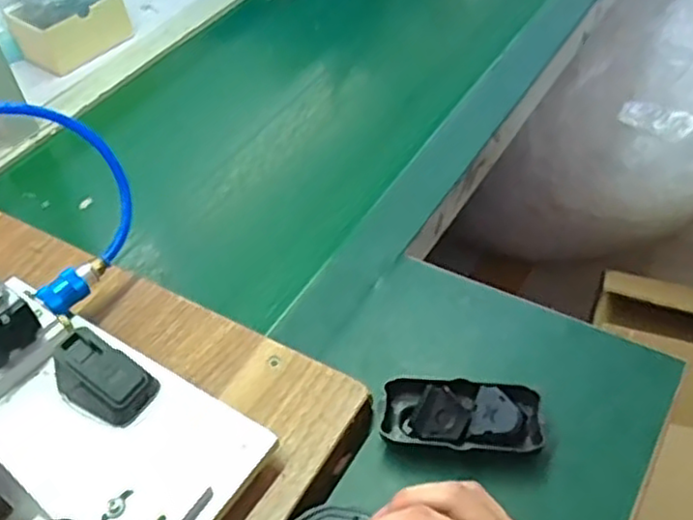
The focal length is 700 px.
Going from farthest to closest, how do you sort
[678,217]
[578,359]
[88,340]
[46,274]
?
[678,217]
[46,274]
[578,359]
[88,340]

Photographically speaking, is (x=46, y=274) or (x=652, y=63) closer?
(x=46, y=274)

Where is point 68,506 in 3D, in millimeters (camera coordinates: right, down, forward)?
(-165, 147, 415)

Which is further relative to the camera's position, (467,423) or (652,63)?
(652,63)

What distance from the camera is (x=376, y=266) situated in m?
0.613

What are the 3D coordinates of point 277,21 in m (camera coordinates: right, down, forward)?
(-0.099, -0.343, 1.007)

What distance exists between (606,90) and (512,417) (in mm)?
828

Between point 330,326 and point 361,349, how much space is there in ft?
0.121

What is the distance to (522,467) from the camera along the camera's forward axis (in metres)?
0.478

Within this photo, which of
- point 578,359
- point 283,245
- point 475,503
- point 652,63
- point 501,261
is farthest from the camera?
point 501,261

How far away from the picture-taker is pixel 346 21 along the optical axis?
41.36 inches

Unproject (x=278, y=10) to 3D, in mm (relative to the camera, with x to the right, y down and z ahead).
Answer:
(-97, -359, 1004)

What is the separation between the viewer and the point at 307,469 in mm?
462

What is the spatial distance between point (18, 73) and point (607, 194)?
94.5cm

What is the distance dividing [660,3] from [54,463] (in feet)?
3.722

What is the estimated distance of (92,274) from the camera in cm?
54.2

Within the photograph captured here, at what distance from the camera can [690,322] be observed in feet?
3.728

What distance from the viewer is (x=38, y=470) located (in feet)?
1.432

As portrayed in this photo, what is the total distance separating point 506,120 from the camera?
0.754m

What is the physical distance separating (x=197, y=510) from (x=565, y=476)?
24.7cm

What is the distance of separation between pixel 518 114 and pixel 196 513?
55.2 cm

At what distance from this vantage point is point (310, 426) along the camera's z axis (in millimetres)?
482

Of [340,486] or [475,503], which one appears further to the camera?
[340,486]
